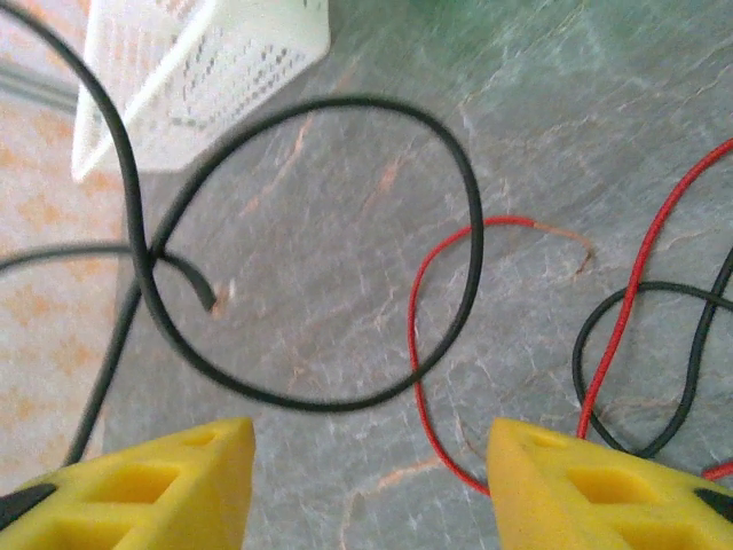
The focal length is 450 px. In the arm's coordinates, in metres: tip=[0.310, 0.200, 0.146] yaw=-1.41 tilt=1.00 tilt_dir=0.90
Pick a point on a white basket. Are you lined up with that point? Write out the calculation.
White basket: at (184, 68)
Spot straight below the gripper: (589, 407)
Error right in the image ≈ -0.210 m
Error up in the image ≈ 0.216 m
Image right, in the arm's axes = (cos(yaw), sin(yaw)) = (cos(-1.41), sin(-1.41)) = (0.160, -0.987)
Image up, in the arm's axes = (-sin(yaw), cos(yaw)) = (0.987, 0.160)
Move = error right · image right + error up · image up = -0.210 · (0.160, -0.987) + 0.216 · (0.987, 0.160) = (0.180, 0.242) m
New position = tip + move = (0.310, 0.200) + (0.180, 0.242) = (0.490, 0.442) m
Length of the move = √(0.180² + 0.242²) = 0.302 m
Lined up (within 0.02 m)? 0.302 ≥ 0.02, so no
